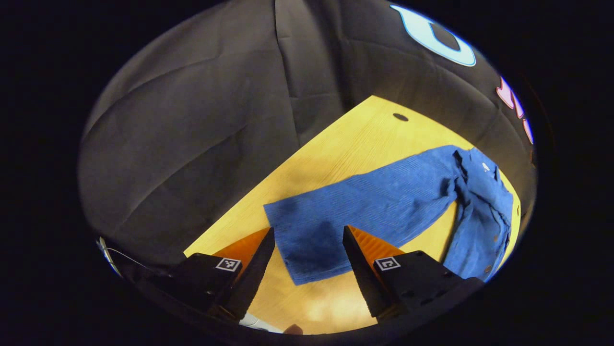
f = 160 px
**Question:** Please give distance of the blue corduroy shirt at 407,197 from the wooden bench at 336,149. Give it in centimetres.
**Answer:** ~16.4 cm

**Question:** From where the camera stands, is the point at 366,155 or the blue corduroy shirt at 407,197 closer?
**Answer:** the blue corduroy shirt at 407,197

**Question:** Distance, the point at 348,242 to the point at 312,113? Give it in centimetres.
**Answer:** ~72.7 cm

